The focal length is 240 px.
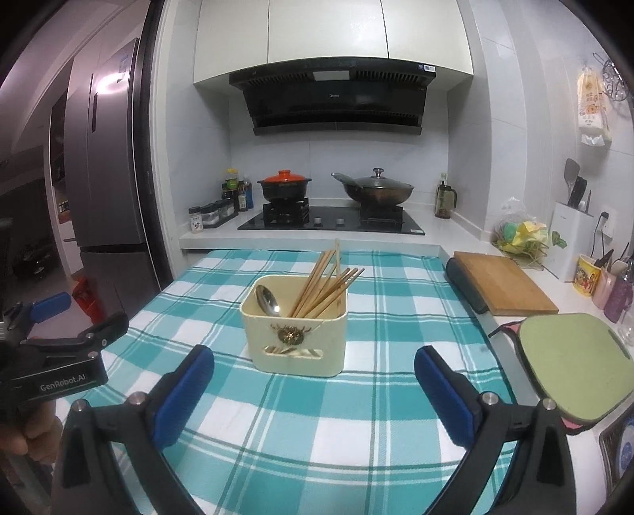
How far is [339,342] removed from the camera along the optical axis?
35.0cm

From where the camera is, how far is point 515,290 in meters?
0.428

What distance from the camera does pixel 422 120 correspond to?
102.5 centimetres

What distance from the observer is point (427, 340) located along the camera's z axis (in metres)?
0.434

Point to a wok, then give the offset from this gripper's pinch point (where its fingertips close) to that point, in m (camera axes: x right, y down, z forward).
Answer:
(377, 188), offset (0.248, -0.370, 0.752)

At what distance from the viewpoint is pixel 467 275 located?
1.747 ft

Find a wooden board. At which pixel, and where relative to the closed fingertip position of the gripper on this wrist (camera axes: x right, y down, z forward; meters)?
(503, 283), offset (0.466, -0.013, 0.332)

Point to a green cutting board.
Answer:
[574,361]

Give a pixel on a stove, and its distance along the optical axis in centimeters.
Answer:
(331, 221), 99.8 centimeters

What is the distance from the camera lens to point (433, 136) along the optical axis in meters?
1.051

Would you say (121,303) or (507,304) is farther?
(121,303)

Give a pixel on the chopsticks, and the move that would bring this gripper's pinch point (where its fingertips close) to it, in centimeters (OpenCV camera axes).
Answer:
(325, 285), offset (2.2, -1.6, 30.7)

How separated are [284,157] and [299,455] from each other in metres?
1.342

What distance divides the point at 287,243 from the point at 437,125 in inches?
41.45

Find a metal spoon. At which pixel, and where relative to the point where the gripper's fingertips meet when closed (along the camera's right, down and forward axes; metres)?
(267, 299), offset (-0.081, 0.008, 0.295)

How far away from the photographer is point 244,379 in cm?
37.5

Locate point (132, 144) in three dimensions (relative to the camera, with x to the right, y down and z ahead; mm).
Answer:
(-725, -523, 676)

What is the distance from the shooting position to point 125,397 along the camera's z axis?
0.299m

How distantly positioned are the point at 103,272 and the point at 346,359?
1.477 metres

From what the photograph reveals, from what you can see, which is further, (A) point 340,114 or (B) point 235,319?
(A) point 340,114

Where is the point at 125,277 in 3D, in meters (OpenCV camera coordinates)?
(-0.997, 0.017, 1.020)

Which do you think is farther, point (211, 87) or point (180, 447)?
point (211, 87)

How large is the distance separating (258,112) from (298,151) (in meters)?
0.320
